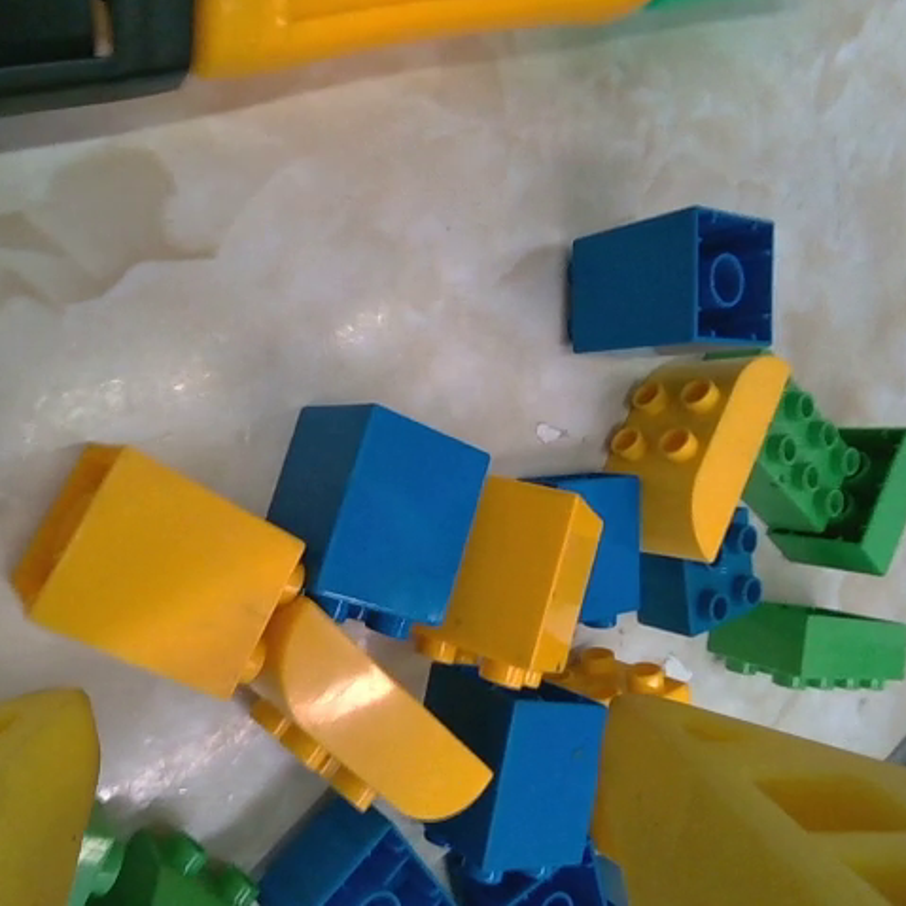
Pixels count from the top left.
Operator: If the green lego at pixel 806,645 is ranked as less distant from the camera than the blue brick at pixel 379,490, is that ranking correct or wrong?
Robot: Wrong.
Operator: Looking from the camera, where would a wedge on the green lego at pixel 806,645 stop it from drifting sideways into the blue brick at pixel 379,490, left or right?
Robot: Left.
Operator: If the robot grabbed at the view's centre and missed the yellow brick at pixel 142,566, which way should the next attempt move, left or right?
Robot: Left.
Operator: A list of the two items meant to run from left to right was accidentally written right to left. Which item heads that mistaken list, the blue brick at pixel 379,490 or the yellow brick at pixel 142,566?
Robot: The blue brick.
Operator: Would the green lego at pixel 806,645 need a longer hook than the yellow brick at pixel 142,566 to pull it in to the camera?
Robot: Yes.
